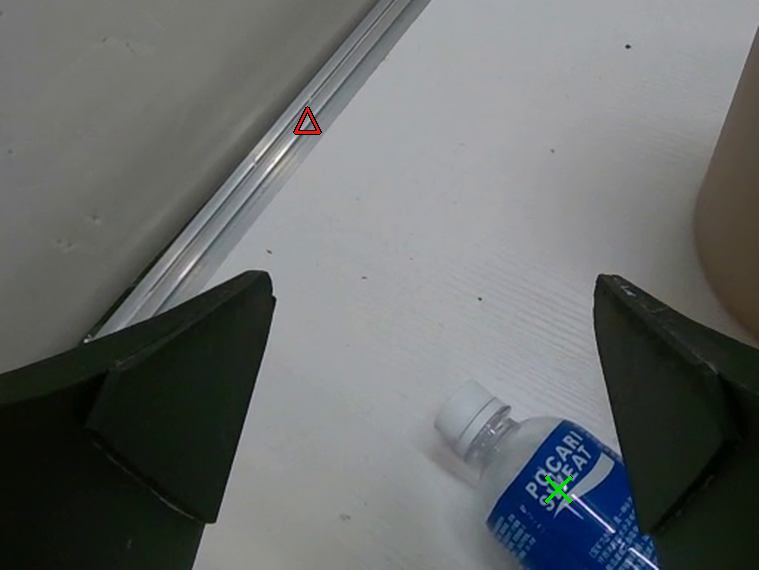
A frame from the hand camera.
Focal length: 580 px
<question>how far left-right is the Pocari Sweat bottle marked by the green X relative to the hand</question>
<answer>right 4.8 centimetres</answer>
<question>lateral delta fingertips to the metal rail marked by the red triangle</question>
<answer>left 10.4 centimetres</answer>
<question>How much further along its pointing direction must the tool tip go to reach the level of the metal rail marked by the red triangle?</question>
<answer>25.3 centimetres</answer>
